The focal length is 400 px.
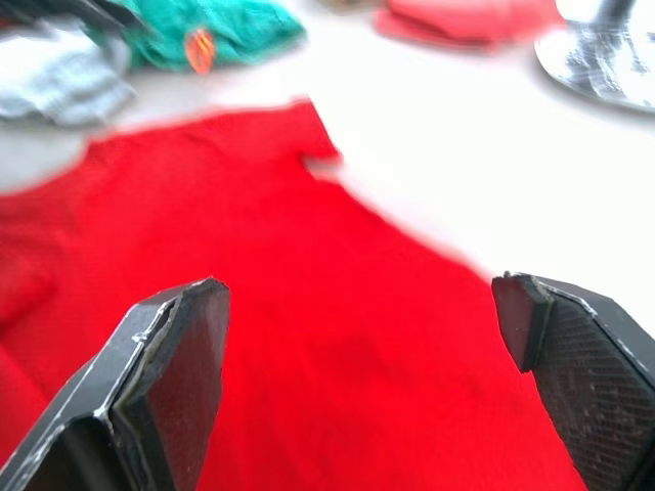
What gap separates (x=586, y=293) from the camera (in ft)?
0.25

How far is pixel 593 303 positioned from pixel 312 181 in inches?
10.44

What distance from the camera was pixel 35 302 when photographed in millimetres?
259

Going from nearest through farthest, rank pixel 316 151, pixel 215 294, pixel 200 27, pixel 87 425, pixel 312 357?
pixel 87 425 → pixel 215 294 → pixel 312 357 → pixel 316 151 → pixel 200 27

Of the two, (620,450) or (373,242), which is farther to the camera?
(373,242)

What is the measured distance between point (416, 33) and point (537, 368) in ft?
1.71

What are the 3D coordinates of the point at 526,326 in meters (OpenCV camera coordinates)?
(0.042, 0.018, 0.084)

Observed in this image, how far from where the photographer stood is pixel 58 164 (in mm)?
375

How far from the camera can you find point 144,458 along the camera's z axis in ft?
0.19

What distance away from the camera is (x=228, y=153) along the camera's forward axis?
35.5 centimetres

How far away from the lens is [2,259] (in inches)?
11.17

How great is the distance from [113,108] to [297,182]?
0.25 m

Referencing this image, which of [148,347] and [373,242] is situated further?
[373,242]

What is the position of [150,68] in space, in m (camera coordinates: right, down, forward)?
(-0.225, -0.224, 0.503)

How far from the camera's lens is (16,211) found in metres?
0.32

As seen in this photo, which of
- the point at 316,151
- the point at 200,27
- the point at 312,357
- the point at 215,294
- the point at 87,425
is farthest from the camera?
the point at 200,27

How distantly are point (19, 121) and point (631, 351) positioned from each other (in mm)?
544

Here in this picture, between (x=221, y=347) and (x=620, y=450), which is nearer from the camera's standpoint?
(x=620, y=450)

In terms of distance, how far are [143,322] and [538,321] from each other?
0.08 m

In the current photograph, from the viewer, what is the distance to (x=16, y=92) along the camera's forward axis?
46.7 centimetres

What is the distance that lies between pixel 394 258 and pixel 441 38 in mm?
365

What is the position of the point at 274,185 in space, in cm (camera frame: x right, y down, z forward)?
(-4.2, -4.6, 32.2)

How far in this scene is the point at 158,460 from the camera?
0.198 feet
